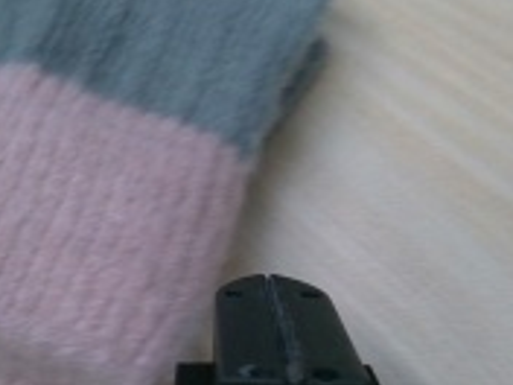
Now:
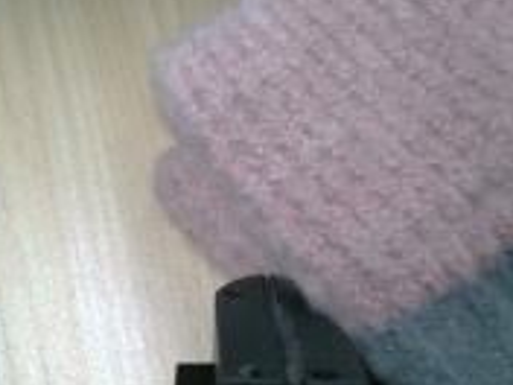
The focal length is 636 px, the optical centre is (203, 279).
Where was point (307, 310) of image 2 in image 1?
on the gripper
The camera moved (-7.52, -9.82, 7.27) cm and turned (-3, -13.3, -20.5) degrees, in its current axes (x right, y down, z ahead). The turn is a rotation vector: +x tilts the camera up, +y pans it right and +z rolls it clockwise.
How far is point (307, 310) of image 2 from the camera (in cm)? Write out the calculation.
Match in image 1: it moves with the camera, so can't triangulate
Depth by eye ≈ 9.1 cm
